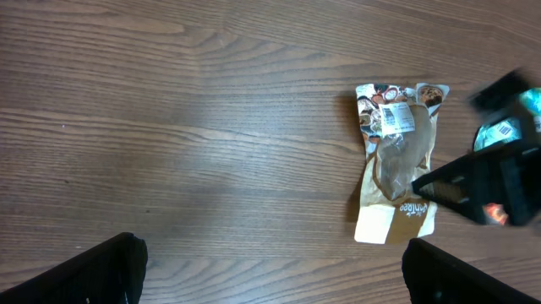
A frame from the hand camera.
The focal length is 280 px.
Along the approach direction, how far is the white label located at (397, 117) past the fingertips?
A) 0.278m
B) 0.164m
A
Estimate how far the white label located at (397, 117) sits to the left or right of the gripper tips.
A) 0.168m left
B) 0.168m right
B
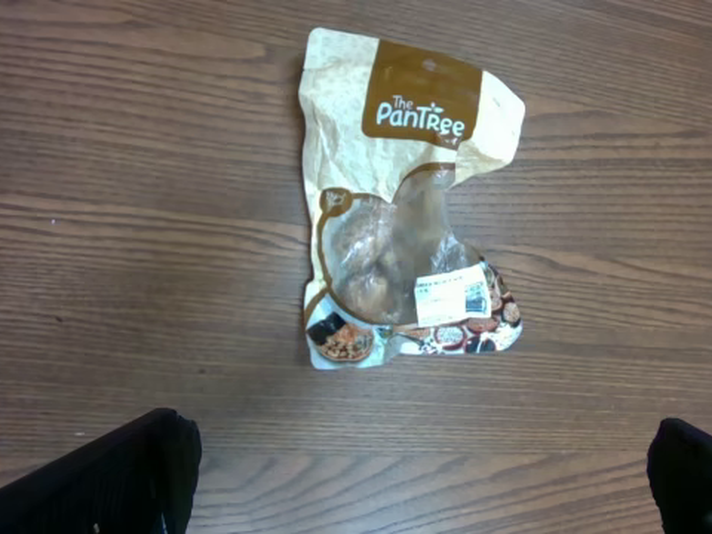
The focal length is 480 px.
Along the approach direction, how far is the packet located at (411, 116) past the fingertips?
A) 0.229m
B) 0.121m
A
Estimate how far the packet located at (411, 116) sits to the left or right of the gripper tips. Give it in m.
0.004m left
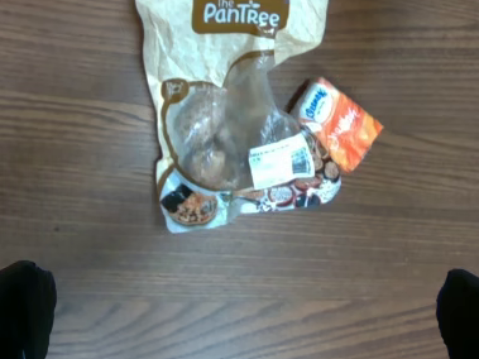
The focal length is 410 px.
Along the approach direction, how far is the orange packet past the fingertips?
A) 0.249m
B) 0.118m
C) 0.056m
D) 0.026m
A
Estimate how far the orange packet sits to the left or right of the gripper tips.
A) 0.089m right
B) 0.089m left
A
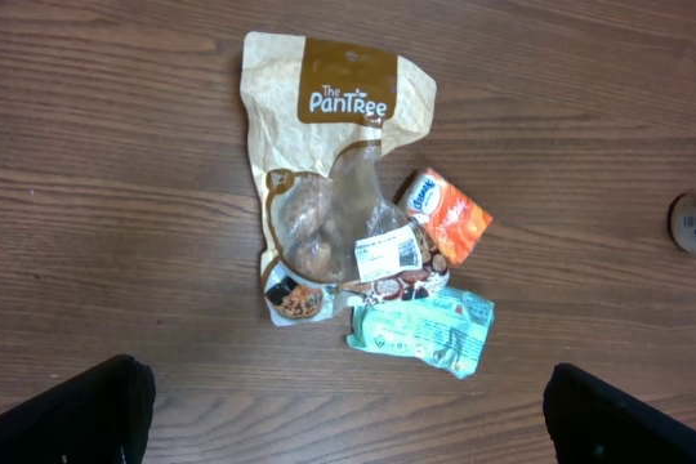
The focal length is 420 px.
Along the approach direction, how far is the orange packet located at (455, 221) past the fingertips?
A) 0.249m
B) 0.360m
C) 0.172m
A
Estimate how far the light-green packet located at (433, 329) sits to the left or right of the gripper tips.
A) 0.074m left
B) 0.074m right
B
